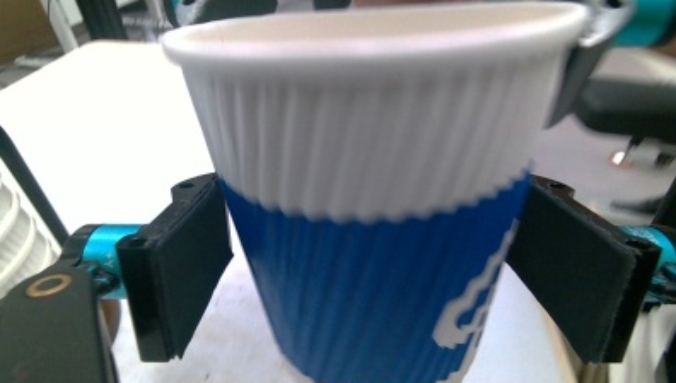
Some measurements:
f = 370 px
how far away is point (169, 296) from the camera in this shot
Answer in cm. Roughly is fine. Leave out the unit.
7

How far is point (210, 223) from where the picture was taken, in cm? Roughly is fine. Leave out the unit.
9

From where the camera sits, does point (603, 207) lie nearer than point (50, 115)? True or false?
False.

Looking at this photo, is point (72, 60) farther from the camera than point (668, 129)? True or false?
True.

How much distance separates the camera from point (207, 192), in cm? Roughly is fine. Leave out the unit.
9

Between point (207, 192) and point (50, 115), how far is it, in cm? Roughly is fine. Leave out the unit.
40

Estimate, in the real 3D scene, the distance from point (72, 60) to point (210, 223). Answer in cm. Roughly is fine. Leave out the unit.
55

